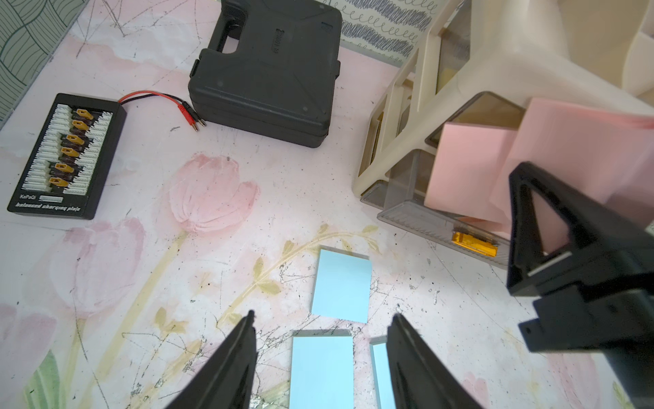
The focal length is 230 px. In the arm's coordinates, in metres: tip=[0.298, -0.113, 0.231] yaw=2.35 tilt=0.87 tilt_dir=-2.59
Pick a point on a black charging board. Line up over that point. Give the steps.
Black charging board: at (76, 198)
Spot straight below the gripper: (278, 306)
Error right in the image ≈ -0.232 m
Error up in the image ≈ 0.108 m
Image right, in the arm's axes = (cos(yaw), sin(yaw)) = (cos(2.35), sin(2.35)) = (-0.703, 0.711)
Image up, in the arm's axes = (-sin(yaw), cos(yaw)) = (-0.711, -0.703)
Move = error right * image right + error up * image up = -0.232 * (-0.703, 0.711) + 0.108 * (-0.711, -0.703) = (0.086, -0.241) m
New position = tip + move = (0.298, -0.113) + (0.086, -0.241) = (0.384, -0.354) m
Distance to move = sqrt(0.086^2 + (-0.241)^2) = 0.256 m
Already lined up (within 0.02 m)? 0.256 >= 0.02, so no
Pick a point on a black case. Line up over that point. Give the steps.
Black case: at (262, 90)
Spot straight below the gripper: (278, 306)
Error right in the image ≈ -0.043 m
Error up in the image ≈ 0.248 m
Image right, in the arm's axes = (cos(yaw), sin(yaw)) = (cos(2.35), sin(2.35)) = (-0.703, 0.711)
Image up, in the arm's axes = (-sin(yaw), cos(yaw)) = (-0.711, -0.703)
Move = error right * image right + error up * image up = -0.043 * (-0.703, 0.711) + 0.248 * (-0.711, -0.703) = (-0.146, -0.205) m
New position = tip + move = (0.298, -0.113) + (-0.146, -0.205) = (0.152, -0.318) m
Distance to move = sqrt((-0.146)^2 + (-0.205)^2) = 0.252 m
Already lined up (within 0.02 m)? 0.252 >= 0.02, so no
